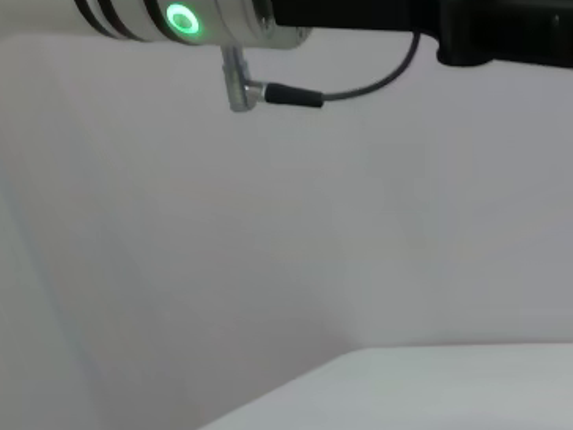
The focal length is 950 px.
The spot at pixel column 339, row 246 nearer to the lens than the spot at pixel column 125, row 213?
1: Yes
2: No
1
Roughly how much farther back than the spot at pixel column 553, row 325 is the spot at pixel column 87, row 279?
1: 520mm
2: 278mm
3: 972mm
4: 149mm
1
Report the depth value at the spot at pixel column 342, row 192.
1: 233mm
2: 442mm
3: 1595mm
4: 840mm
4
